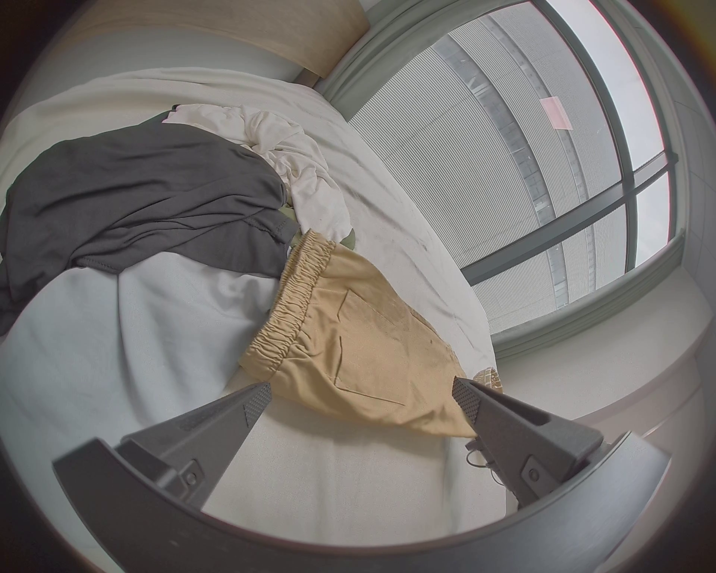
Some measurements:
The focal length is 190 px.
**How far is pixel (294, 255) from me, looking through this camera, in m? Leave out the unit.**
0.184

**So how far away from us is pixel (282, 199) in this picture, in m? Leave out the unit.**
0.213

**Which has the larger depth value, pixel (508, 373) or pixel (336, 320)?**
pixel (508, 373)

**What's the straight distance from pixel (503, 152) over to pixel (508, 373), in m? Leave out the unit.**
1.875

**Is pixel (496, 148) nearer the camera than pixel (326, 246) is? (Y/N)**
N.

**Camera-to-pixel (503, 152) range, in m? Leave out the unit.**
0.810

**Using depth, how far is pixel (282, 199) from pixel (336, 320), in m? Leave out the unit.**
0.157

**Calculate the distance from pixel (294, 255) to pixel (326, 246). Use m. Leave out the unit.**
0.036

